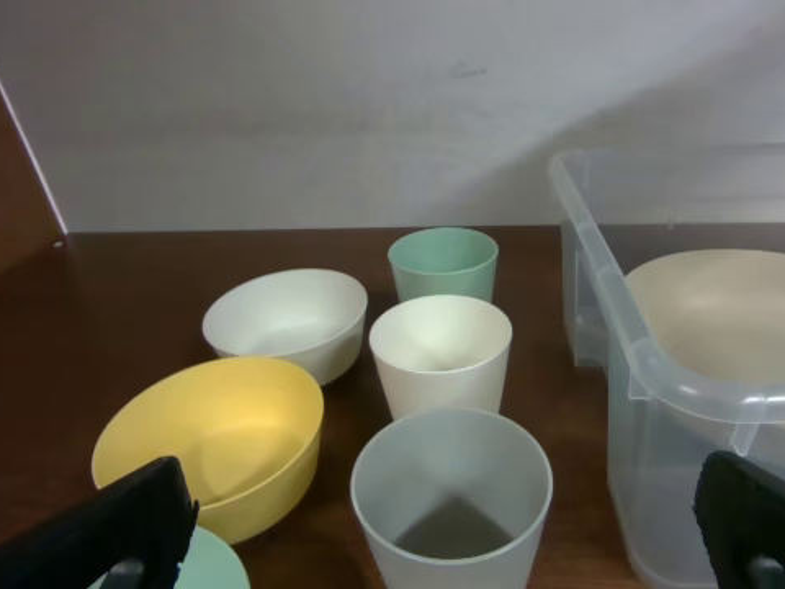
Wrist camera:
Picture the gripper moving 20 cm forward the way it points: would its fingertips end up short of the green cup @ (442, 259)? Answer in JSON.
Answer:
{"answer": true}
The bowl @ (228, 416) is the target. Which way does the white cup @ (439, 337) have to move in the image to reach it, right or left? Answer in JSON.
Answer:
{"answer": "left"}
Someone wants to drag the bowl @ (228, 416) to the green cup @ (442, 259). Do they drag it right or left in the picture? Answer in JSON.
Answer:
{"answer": "right"}
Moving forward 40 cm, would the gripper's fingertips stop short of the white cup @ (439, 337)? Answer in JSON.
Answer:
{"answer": false}
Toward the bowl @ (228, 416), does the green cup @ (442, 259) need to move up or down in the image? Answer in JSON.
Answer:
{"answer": "down"}
